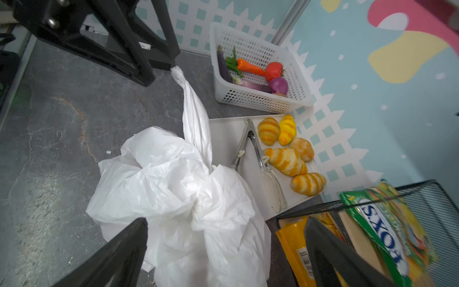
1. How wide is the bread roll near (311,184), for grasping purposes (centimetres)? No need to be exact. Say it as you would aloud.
Six centimetres.
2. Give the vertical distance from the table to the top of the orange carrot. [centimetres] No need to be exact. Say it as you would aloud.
Four centimetres.
